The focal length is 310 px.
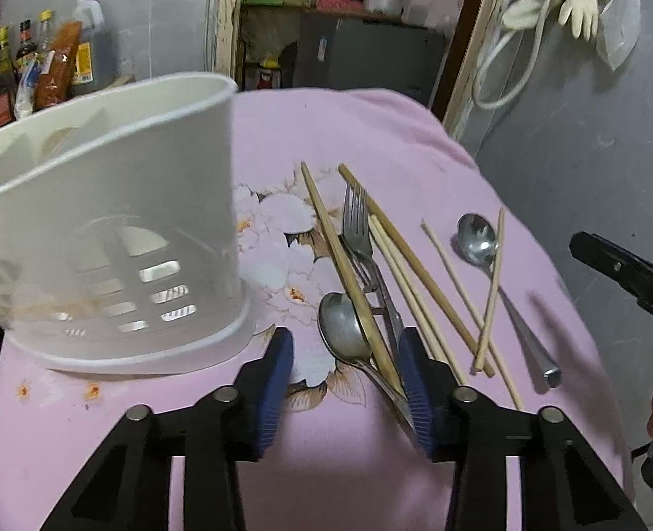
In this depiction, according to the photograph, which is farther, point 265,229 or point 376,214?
point 376,214

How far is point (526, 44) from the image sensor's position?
1.874 ft

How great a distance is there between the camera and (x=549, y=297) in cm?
21.4

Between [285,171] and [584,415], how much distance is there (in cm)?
33.6

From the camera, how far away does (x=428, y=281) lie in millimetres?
212

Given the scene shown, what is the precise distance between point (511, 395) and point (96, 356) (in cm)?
24.4

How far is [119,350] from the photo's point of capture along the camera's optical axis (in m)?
0.120

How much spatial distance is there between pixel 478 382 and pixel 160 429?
0.575 ft

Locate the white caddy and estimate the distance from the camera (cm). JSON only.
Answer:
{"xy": [107, 241], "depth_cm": 7.8}

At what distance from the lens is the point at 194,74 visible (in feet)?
0.304

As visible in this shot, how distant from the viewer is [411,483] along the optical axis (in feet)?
0.402

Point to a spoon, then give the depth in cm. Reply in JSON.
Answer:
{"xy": [343, 329], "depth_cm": 17.9}

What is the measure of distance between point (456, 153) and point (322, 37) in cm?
95.9

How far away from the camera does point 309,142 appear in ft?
1.070

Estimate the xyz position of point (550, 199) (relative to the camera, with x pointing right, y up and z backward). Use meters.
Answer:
(0.618, 0.180, -0.665)

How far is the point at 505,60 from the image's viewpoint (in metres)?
0.657

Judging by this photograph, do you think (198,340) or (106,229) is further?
(198,340)

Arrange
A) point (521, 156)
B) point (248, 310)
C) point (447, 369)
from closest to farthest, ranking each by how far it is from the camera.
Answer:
point (447, 369), point (248, 310), point (521, 156)

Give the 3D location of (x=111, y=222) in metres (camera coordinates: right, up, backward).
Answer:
(-0.065, 0.012, -0.075)
